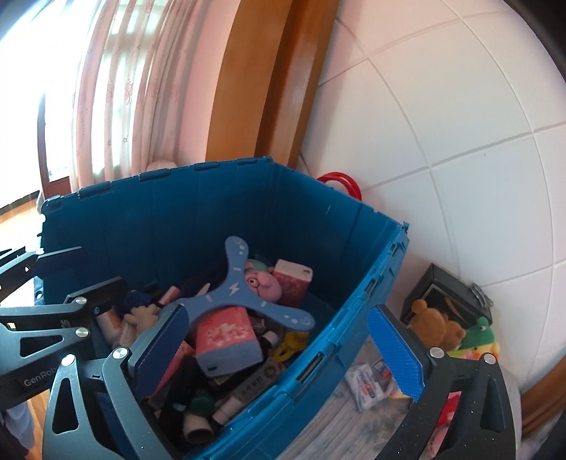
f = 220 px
Q1. closer one? the surface at <274, 199> / the surface at <218, 231>
A1. The surface at <218, 231>

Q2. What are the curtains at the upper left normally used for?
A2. They are normally used to cover a window and control light or privacy.

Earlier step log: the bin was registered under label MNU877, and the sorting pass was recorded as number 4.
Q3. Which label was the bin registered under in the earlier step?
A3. Label MNU877

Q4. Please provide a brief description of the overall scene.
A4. A large blue bin, tilted in view, holds a jumble of assorted household items and toys. Parts of a black and blue gripper are visible along the lower edges of the image. More items lie to the right of the bin, near a pale wall with curved seams.

Q5. Along the viewing direction, how far away is the brown bear at <435, 326>?
A5. Roughly 40.6 cm

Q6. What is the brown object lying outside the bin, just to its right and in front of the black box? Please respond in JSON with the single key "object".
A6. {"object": "plush bear"}

